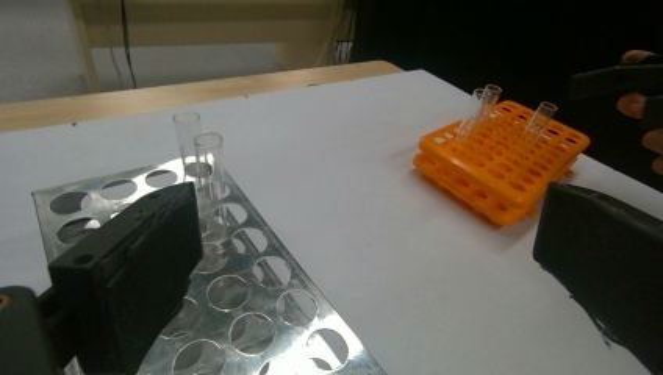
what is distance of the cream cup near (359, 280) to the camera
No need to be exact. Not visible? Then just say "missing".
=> missing
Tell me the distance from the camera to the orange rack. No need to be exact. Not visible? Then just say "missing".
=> 35 centimetres.
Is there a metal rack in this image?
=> Yep.
